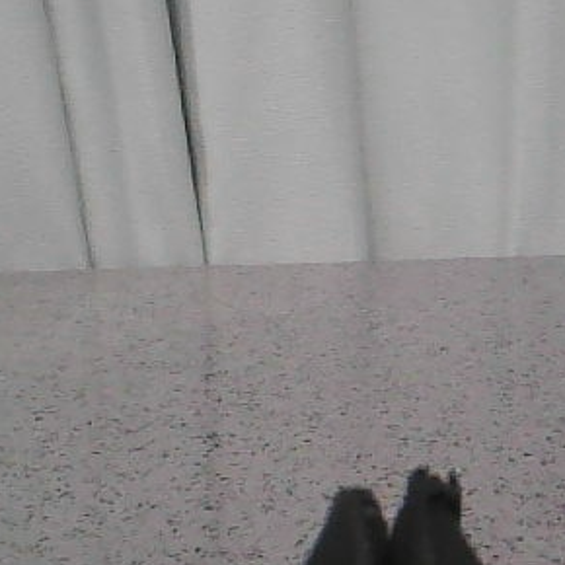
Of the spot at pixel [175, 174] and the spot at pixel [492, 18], the spot at pixel [492, 18] is higher.
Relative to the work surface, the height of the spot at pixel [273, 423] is 0.0 cm.
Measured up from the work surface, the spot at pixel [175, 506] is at 0.0 cm.
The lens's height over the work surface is 17.7 cm.
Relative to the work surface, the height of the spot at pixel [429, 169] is 5.4 cm.
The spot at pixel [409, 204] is 3.1 cm above the work surface.
